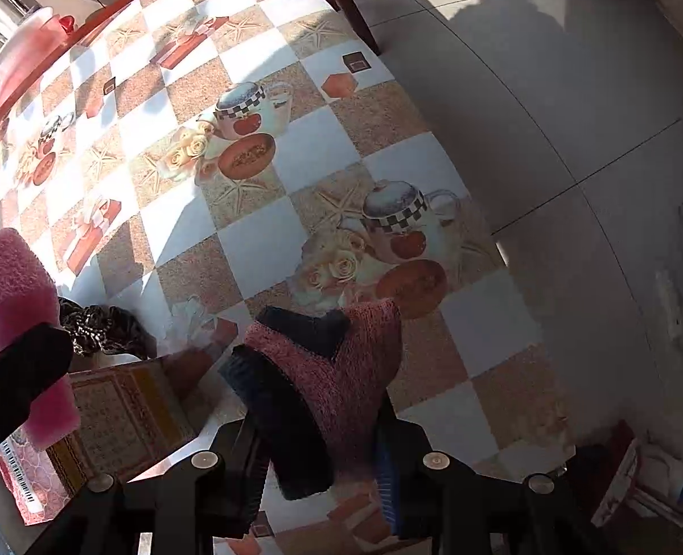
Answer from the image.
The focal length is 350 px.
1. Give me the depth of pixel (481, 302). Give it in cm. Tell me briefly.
In camera coordinates, pixel (481, 302) has a depth of 24.6 cm.
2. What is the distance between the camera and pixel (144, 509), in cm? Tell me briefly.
The estimated depth of pixel (144, 509) from the camera is 5.7 cm.
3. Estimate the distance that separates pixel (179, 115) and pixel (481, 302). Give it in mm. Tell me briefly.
Measured point to point, pixel (179, 115) and pixel (481, 302) are 322 mm apart.
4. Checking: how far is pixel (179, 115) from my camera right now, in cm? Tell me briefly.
Pixel (179, 115) lies at roughly 29.6 cm from the camera.
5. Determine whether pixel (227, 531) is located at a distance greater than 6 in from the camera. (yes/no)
No.
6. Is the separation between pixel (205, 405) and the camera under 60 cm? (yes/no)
Yes.
